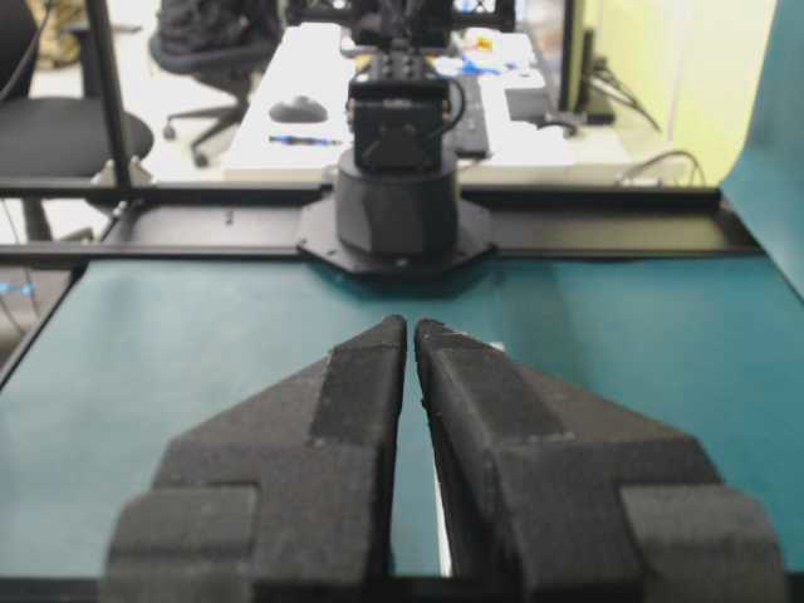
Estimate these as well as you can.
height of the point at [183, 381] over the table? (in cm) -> around 0.0 cm
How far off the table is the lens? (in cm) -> around 38.1 cm
